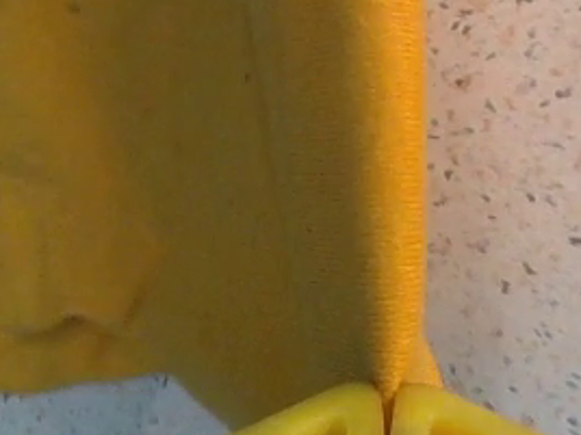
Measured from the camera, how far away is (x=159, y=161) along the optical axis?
0.24 metres

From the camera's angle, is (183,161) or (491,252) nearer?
(491,252)

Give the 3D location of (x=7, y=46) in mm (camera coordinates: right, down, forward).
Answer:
(-83, -51, 254)

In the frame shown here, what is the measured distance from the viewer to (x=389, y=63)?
116 millimetres

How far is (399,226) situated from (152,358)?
158 millimetres

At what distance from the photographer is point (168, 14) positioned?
0.752 feet

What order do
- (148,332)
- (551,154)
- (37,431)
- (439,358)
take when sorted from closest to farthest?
(551,154) → (439,358) → (148,332) → (37,431)

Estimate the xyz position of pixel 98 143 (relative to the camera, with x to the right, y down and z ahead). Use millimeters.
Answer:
(-55, -22, 251)

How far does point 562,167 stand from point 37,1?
157 millimetres

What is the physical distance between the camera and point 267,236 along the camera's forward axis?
213mm

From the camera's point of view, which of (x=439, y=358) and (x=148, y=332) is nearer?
(x=439, y=358)

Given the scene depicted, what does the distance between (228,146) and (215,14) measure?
34mm

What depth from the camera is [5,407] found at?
301 mm

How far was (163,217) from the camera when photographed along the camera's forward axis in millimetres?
243

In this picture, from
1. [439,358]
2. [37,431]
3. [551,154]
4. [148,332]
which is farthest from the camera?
[37,431]

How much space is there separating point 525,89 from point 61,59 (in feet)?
0.44

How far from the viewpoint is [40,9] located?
0.816ft

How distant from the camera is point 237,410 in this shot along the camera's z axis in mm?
238

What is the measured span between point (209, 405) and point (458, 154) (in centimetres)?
10.3

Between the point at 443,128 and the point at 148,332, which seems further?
the point at 148,332

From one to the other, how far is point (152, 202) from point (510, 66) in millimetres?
108

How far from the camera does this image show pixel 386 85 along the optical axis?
11.6 cm

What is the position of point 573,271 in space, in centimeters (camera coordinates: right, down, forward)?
(6.7, 1.3, 19.6)
